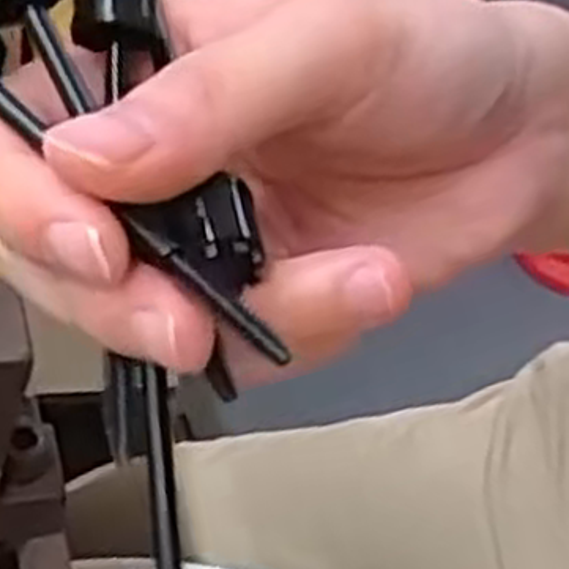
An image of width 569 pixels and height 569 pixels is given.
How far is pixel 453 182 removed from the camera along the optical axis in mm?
242

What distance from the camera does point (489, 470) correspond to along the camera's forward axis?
1.530ft

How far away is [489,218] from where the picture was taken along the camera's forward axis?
0.245 metres

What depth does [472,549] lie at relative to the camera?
0.458 m

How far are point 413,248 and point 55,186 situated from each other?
0.282 ft

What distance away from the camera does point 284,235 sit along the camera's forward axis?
24.0 cm

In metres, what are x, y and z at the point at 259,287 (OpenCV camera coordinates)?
(-0.004, 0.001, 0.195)

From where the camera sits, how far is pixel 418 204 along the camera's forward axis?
242 mm

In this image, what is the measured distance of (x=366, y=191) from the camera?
241mm

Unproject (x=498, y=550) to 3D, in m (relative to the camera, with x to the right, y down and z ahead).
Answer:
(0.080, 0.099, 0.456)

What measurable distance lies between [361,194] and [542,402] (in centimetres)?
25.7

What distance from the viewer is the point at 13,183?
18.6cm

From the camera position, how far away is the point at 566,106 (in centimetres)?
25.8

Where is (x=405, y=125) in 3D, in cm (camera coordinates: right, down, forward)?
(2.1, -2.8, 21.7)
